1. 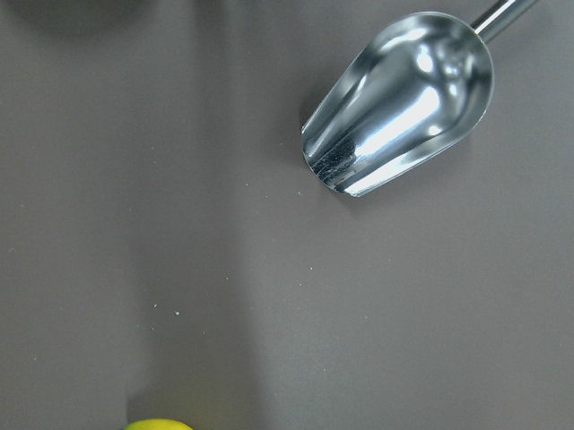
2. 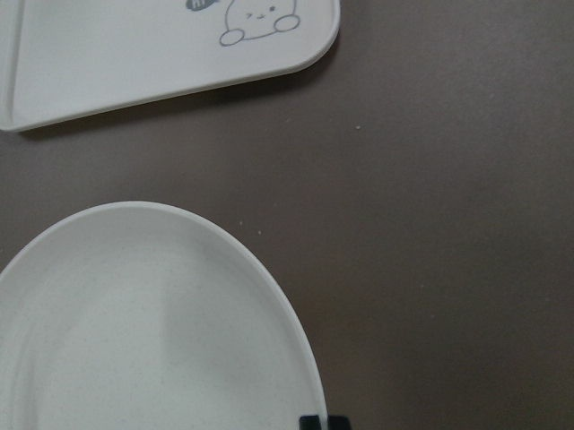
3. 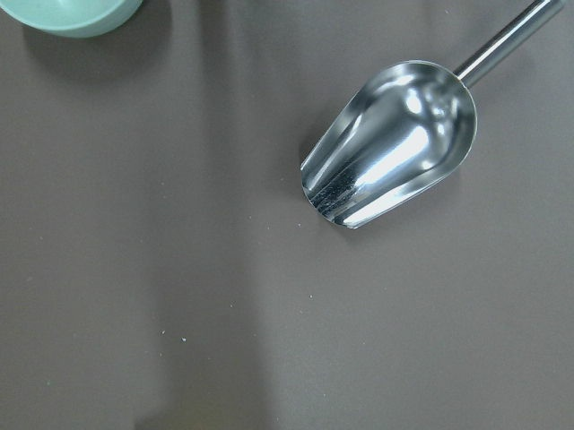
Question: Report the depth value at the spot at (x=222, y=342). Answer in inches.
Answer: Roughly 14.4 in from the viewpoint.

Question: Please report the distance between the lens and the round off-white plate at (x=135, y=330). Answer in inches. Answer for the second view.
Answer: The depth is 8.3 in.

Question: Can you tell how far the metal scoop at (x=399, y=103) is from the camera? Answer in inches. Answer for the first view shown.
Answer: 12.3 in or so.

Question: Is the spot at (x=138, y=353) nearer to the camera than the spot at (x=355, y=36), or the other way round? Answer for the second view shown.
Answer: The spot at (x=138, y=353) is closer to the camera.

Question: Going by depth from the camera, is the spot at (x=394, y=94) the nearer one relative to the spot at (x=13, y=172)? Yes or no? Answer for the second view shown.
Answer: yes

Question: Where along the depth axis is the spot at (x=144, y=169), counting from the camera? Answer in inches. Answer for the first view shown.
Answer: The depth is 13.4 in.

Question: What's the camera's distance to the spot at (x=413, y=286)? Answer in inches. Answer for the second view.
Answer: The depth is 8.5 in.

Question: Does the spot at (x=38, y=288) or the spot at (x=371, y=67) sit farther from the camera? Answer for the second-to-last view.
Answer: The spot at (x=371, y=67) is the farther one.

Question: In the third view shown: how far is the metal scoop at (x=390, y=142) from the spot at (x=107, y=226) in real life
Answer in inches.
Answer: About 10.1 in.

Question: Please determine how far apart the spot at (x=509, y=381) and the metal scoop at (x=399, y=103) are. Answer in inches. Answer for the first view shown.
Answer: approx 9.8 in

